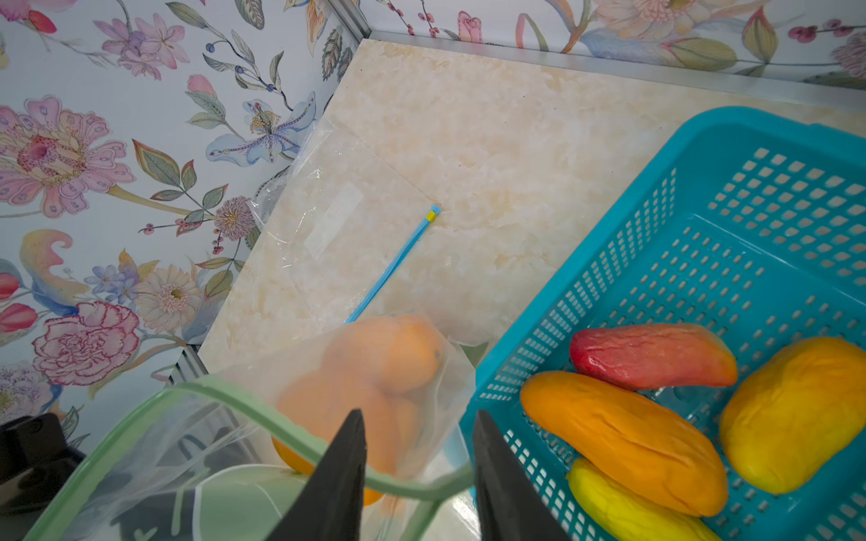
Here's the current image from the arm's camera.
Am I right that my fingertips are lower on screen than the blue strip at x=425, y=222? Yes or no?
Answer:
Yes
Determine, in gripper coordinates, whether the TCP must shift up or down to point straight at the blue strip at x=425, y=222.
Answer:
Down
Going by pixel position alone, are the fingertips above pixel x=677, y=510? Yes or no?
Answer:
Yes
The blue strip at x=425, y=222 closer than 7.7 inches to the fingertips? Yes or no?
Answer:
No
